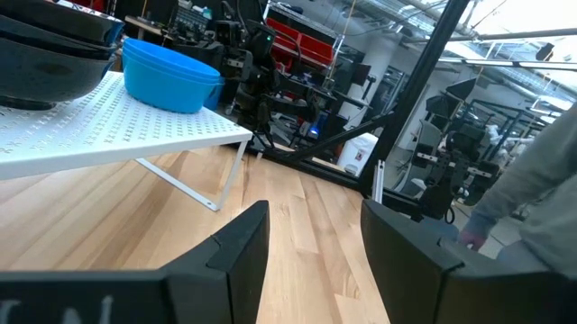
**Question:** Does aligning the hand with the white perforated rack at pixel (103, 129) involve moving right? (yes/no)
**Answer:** No.

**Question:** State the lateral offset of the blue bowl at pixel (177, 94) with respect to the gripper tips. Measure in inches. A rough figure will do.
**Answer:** About 6 in to the left.

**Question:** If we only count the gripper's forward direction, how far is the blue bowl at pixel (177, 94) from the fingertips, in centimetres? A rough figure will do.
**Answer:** Around 25 cm forward.

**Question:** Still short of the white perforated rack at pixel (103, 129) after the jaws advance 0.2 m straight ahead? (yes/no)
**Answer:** No.

